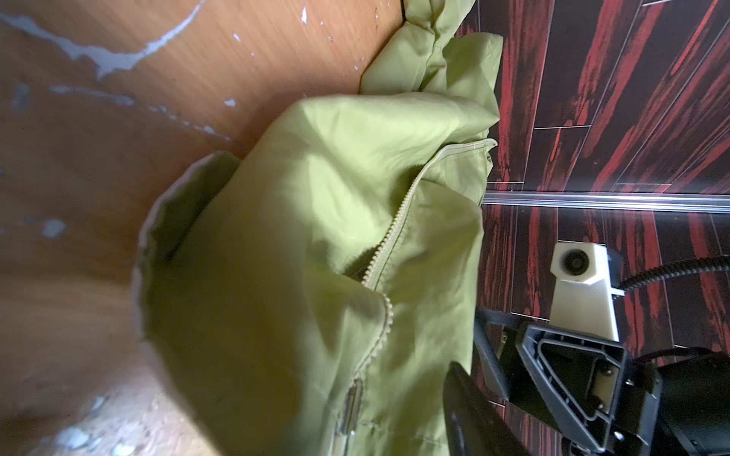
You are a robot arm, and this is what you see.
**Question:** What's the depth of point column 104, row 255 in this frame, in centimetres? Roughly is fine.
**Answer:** 8 cm.

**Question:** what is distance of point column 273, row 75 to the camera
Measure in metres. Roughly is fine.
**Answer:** 0.12 m.

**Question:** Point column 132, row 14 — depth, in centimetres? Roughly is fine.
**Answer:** 8 cm.

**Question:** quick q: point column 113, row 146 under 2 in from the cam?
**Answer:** No.

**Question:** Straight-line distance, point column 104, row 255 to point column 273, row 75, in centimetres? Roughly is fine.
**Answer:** 10 cm.

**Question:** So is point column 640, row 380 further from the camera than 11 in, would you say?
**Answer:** No.

